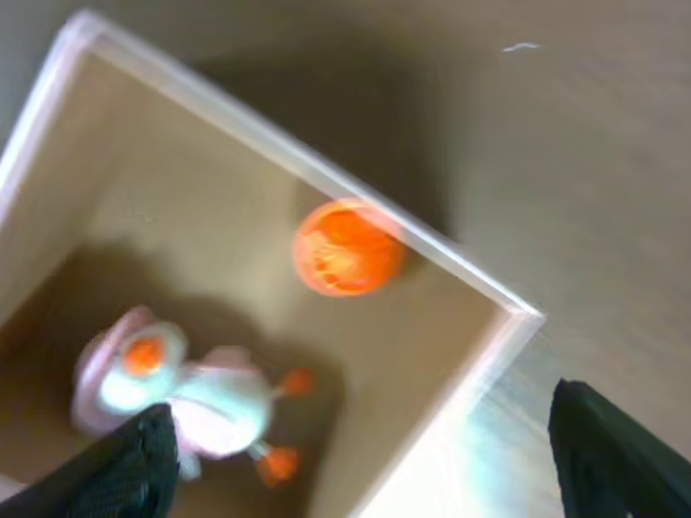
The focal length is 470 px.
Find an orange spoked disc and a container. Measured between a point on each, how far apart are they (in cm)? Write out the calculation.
Orange spoked disc: pixel (347, 245), depth ≈ 24.2 cm
Container: pixel (156, 192), depth ≈ 25.6 cm
Offset in the image plane ≈ 10.9 cm
Depth offset = 25.6 − 24.2 = 1.4 cm
Total distance = √(offset in the image plane² + depth offset²) = √(10.9² + 1.4²) = 11.0 cm
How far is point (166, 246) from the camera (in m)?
0.265
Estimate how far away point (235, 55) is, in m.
0.240
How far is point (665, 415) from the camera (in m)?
0.311
